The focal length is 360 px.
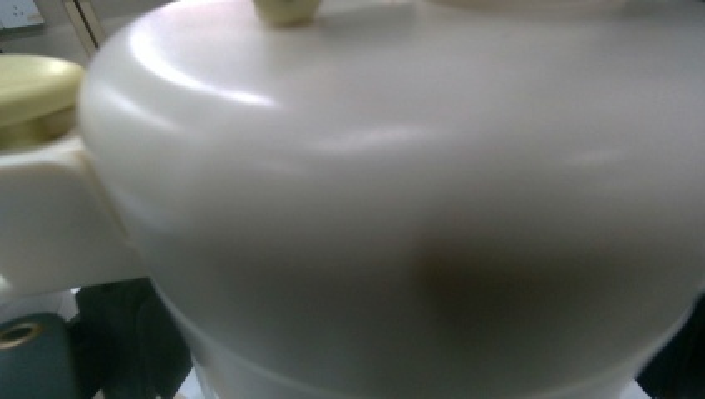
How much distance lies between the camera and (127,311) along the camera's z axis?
5.7 centimetres

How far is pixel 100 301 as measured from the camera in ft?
0.18

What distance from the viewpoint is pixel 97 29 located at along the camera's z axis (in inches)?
41.67

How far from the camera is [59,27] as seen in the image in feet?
3.27

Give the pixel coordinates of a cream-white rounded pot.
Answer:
[398,208]
